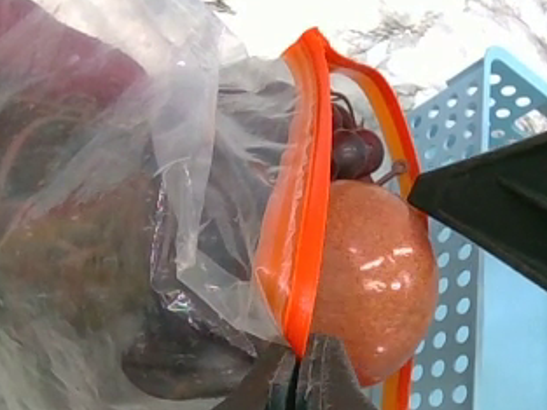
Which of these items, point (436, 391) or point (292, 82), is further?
point (436, 391)

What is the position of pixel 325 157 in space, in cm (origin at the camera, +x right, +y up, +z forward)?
(1.2, 1.1, 15.7)

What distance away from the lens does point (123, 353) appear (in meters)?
0.178

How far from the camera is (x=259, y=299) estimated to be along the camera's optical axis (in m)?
0.135

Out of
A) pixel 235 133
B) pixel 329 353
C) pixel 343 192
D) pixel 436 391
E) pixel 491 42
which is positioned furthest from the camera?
pixel 491 42

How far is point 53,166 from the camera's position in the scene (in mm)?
205

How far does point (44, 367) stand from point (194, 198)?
8.3cm

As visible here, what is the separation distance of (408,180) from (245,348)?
4.92 inches

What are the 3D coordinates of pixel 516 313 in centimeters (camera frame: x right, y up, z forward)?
(17.0, -7.5, 46.1)

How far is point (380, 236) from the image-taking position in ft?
0.667

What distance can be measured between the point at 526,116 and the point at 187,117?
31.6cm

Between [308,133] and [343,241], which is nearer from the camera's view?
[308,133]

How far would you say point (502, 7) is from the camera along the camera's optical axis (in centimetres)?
58.4

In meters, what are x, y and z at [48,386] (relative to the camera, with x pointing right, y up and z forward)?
(-0.070, -0.057, 0.216)

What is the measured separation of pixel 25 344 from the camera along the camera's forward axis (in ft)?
0.722

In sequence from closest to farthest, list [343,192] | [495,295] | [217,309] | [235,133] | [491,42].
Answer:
[217,309]
[235,133]
[343,192]
[495,295]
[491,42]

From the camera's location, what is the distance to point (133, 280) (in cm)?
17.5

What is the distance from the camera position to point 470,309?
1.055 ft

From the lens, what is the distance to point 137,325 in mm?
173

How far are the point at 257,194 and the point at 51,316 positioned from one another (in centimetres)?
8.3

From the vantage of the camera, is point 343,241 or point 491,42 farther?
point 491,42

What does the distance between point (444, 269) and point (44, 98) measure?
0.711 feet

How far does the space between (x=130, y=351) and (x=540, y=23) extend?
1.848ft
